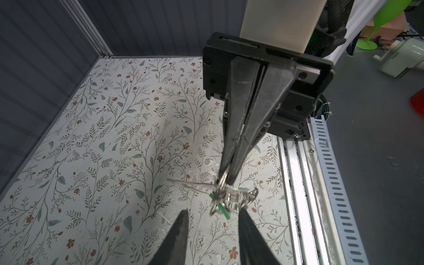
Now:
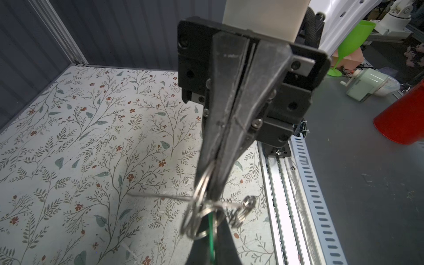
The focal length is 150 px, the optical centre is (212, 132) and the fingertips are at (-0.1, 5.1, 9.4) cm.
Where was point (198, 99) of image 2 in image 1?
[219, 97]
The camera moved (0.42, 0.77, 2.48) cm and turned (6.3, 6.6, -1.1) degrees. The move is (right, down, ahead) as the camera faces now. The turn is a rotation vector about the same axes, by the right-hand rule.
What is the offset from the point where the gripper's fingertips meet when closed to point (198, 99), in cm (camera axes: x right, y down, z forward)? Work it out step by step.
In image 1: (219, 97)
Lens distortion: small, but non-square pixels can throw off triangulation
Estimated depth ≈ 14.3 cm
Right of the camera ≈ -1.3 cm
Down from the camera ≈ -3.0 cm
Offset = (right, down, depth) − fingertips = (-1.3, -3.0, 14.3) − (-0.1, 5.1, 9.4) = (-1.2, -8.1, 4.9) cm
Would closing now pinch that exact spot? no
